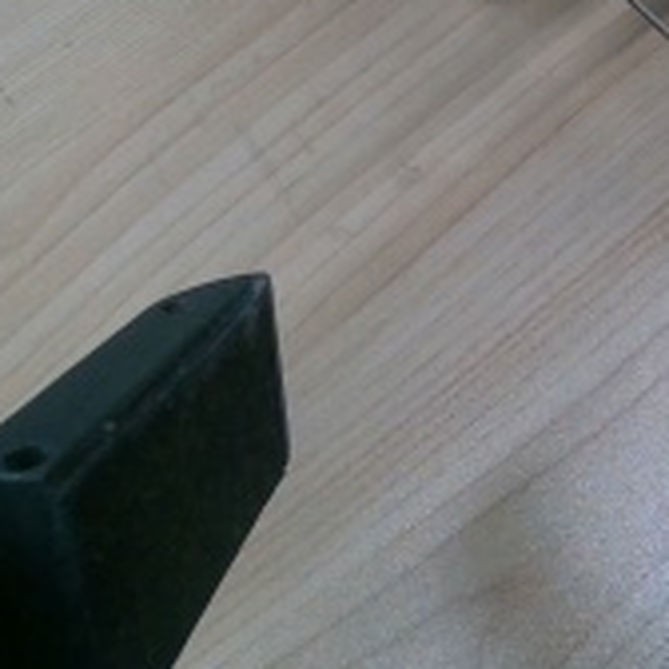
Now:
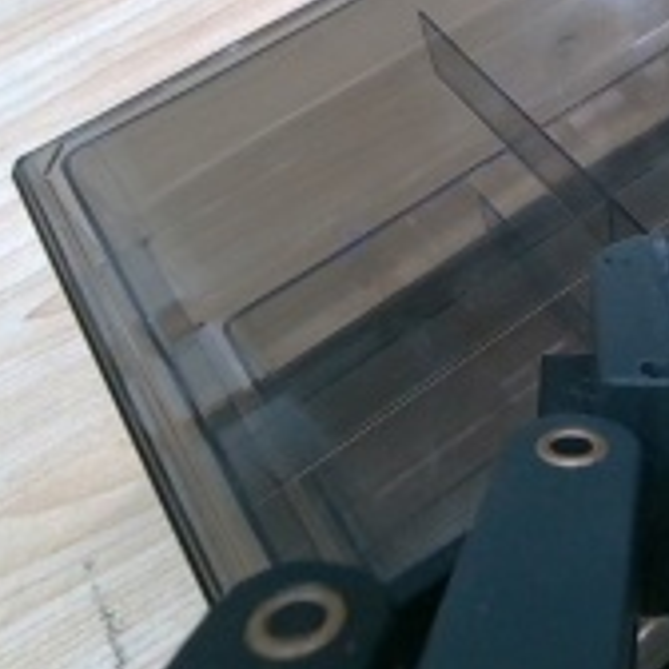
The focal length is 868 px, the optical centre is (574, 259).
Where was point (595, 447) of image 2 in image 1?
on the gripper
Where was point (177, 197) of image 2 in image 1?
out of view
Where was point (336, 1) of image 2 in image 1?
out of view
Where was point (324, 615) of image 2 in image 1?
on the gripper
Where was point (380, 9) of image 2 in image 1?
out of view
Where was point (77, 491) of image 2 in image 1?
out of view
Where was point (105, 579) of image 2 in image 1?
out of view
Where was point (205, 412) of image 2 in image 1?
out of view
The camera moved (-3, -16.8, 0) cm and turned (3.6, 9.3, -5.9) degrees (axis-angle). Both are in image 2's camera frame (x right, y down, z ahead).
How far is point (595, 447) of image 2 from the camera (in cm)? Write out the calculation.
In image 1: it moves with the camera, so can't triangulate
Depth by eye ≈ 7.3 cm
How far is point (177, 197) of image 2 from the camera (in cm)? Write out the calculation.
In image 1: out of view, so can't triangulate
Depth by eye ≈ 16.3 cm
